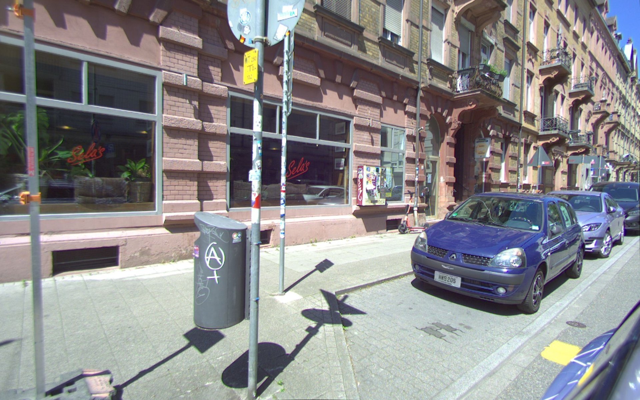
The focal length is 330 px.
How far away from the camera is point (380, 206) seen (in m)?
9.35

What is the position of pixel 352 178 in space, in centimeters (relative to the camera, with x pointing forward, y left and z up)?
(870, -96, 44)

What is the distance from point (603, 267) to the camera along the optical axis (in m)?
6.49

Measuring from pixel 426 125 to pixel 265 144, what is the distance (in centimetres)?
618

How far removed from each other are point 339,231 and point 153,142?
4663 millimetres

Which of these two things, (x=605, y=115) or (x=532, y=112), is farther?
(x=605, y=115)

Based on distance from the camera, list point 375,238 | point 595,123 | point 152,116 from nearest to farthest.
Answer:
point 152,116 < point 375,238 < point 595,123

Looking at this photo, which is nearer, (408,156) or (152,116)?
(152,116)

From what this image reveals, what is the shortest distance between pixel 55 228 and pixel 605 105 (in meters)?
36.4

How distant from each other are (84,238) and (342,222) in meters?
5.41

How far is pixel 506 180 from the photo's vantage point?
16.2 m

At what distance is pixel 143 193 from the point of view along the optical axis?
552 cm

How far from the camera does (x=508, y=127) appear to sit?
15.5 meters

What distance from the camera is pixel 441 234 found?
4.55 meters

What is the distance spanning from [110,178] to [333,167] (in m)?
5.31

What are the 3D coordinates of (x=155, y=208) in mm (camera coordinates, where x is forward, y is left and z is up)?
(5455, 2641, -188)

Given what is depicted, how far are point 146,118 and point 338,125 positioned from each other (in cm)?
482

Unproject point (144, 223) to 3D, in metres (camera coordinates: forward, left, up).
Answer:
(5.27, 2.73, -0.42)

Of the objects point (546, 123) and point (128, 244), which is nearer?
point (128, 244)

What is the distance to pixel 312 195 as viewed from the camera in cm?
796

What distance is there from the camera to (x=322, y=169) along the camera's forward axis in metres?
9.64

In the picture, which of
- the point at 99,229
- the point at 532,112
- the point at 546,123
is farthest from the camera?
the point at 546,123

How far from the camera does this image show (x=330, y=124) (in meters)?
8.97
